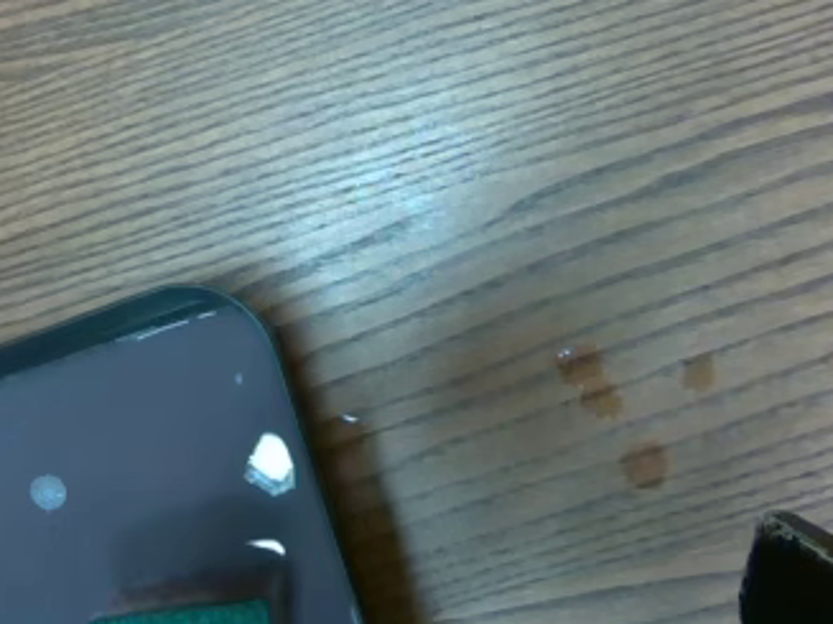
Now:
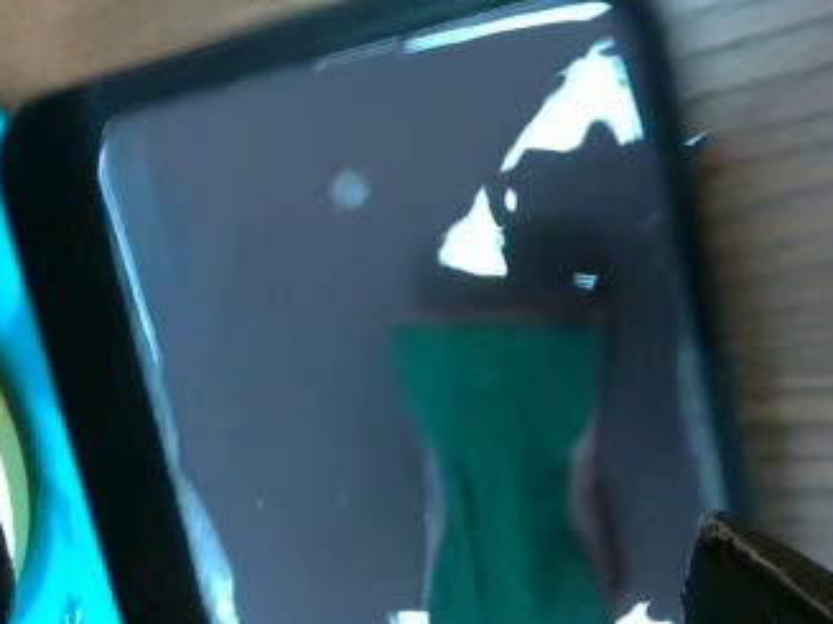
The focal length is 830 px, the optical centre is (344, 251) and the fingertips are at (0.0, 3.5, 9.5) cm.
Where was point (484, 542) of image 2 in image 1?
out of view
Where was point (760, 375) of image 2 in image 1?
[421, 614]
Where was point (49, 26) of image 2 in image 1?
out of view
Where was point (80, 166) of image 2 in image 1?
out of view
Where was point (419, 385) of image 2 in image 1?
out of view
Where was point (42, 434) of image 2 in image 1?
out of view
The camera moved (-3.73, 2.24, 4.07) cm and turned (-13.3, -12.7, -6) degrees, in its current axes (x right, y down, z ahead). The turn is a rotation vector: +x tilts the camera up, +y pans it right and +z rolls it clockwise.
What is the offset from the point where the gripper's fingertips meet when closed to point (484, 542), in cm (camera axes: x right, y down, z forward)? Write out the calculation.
Match in image 1: out of view, so can't triangulate
Depth by eye ≈ 22.9 cm
Right of the camera = (x - centre x) × depth / focal length = (484 - 344) × 22.9 / 830 = 3.9 cm
Down from the camera = (y - centre y) × depth / focal length = (542 - 251) × 22.9 / 830 = 8.0 cm
Offset = (right, down, depth) - fingertips = (3.9, 8.0, 22.9) - (0.0, 3.5, 9.5) = (3.9, 4.5, 13.4) cm
Would the fingertips close on that exact spot? no
